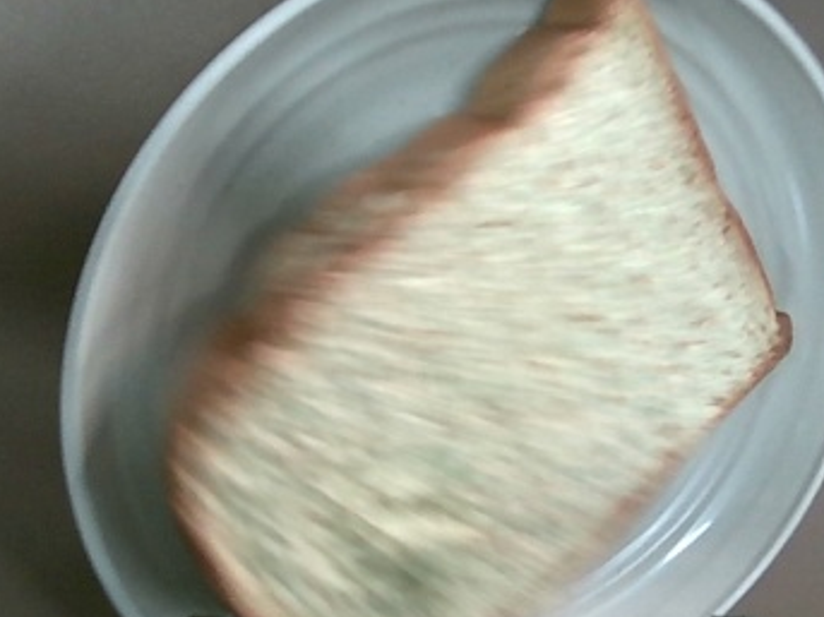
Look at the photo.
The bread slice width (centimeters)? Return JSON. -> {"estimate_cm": 13.1}
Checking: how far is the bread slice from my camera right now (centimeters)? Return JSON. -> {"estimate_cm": 18.4}
